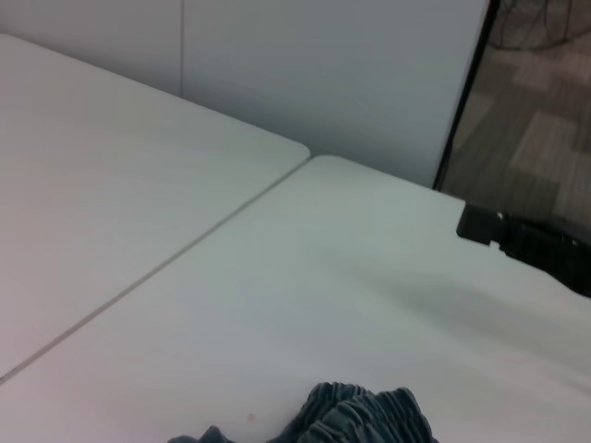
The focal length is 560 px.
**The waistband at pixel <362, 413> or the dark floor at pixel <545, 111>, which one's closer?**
The waistband.

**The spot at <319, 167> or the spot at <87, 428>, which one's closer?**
The spot at <87, 428>.

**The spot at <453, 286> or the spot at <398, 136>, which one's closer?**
The spot at <453, 286>.

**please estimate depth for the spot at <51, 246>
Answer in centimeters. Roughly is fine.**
48 centimetres.

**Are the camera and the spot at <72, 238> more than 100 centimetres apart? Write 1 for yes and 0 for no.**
0

